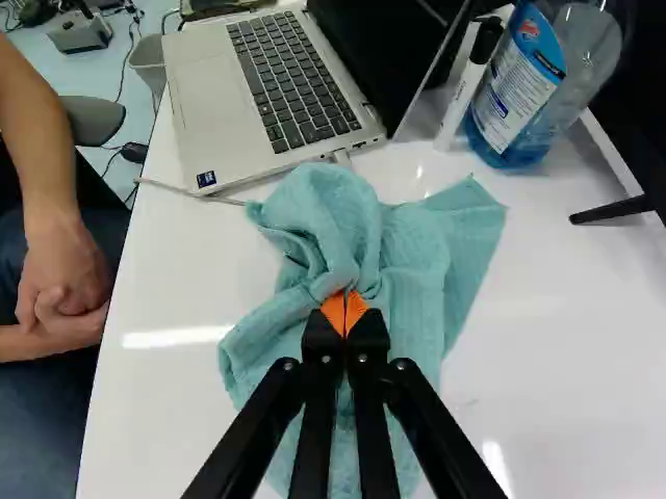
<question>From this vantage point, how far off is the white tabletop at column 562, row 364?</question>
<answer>Close to 19.9 centimetres.</answer>
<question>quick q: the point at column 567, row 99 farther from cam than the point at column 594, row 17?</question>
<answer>Yes.</answer>
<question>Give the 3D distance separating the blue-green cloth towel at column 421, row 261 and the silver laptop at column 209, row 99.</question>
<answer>approx 31.6 centimetres</answer>
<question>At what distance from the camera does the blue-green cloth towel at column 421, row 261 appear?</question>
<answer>It's 19.8 centimetres away.</answer>
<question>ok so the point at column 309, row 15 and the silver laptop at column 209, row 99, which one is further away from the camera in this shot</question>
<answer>the point at column 309, row 15</answer>
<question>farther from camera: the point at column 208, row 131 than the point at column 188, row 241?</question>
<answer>Yes.</answer>
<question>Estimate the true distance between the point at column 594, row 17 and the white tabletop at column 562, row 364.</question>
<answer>Around 25.8 centimetres, point to point.</answer>
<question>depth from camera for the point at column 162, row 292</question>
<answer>Looks like 22.0 centimetres.</answer>
